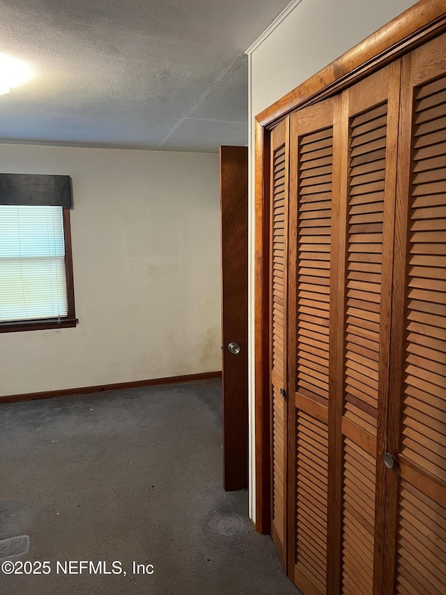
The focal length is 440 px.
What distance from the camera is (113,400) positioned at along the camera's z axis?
13.5 feet

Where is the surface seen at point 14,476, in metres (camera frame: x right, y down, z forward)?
(-1.34, 1.15, 2.80)

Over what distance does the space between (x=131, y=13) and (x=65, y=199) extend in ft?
8.53

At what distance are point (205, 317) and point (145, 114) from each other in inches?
86.9

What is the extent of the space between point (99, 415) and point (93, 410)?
0.14m

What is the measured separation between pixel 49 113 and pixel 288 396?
2.53 metres

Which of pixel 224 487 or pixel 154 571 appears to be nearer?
pixel 154 571

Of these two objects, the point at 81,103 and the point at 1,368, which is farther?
the point at 1,368

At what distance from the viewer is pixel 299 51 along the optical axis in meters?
1.63

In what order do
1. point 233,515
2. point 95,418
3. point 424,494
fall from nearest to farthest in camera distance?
point 424,494
point 233,515
point 95,418

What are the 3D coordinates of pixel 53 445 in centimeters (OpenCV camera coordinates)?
(-126, 110, 323)

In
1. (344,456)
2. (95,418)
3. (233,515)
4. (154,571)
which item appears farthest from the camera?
(95,418)

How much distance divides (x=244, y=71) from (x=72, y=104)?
1.21 m

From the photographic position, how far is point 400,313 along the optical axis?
3.82 ft

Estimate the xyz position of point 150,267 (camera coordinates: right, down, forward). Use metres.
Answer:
(-0.74, -0.30, 4.40)

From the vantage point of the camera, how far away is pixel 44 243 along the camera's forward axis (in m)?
4.07

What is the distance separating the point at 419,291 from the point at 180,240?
353cm

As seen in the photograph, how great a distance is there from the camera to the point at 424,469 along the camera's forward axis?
1124 mm

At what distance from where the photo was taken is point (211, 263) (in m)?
4.59

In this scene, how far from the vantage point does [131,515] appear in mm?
2385

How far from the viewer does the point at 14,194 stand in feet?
12.7

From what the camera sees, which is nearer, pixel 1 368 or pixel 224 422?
pixel 224 422

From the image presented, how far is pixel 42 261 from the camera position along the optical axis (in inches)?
161
